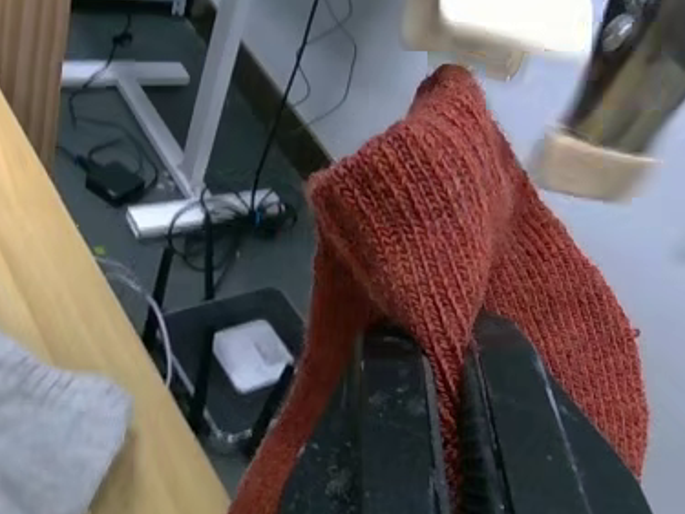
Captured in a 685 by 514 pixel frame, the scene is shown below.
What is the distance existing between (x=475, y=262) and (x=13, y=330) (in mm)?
232

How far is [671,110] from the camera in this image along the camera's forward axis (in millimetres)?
116

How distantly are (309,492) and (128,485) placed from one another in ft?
0.644

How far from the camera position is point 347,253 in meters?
0.086

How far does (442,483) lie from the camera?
0.208ft

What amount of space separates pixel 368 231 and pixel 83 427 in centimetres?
18.6

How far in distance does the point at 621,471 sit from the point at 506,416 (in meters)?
0.012

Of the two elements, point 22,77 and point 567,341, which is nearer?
point 567,341

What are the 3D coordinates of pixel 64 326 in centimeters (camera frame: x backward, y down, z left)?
(-28.0, 2.7, 10.8)

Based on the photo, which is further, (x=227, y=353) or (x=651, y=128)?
(x=227, y=353)

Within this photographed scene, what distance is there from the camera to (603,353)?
0.327 feet

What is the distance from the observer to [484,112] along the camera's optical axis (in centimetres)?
9.8

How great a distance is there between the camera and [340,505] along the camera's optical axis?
64 millimetres

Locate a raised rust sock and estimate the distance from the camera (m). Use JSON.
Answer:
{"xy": [470, 236], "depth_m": 0.086}

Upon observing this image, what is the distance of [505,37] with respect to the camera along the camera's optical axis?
0.100 meters

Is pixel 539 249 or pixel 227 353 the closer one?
pixel 539 249

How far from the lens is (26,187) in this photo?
1.102 feet

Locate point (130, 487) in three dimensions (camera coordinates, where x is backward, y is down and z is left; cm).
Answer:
(-24.1, 7.7, 7.1)
